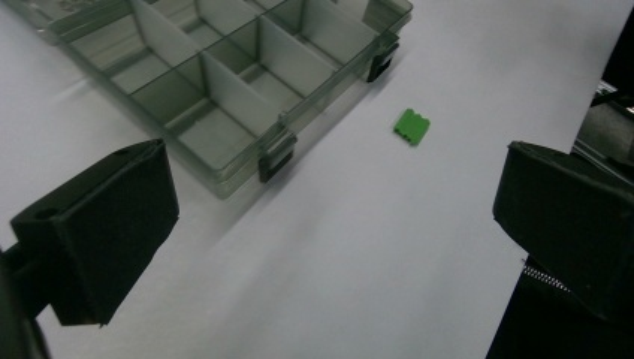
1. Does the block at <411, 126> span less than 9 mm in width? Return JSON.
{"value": false}
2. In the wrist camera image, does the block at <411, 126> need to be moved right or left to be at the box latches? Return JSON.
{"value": "left"}
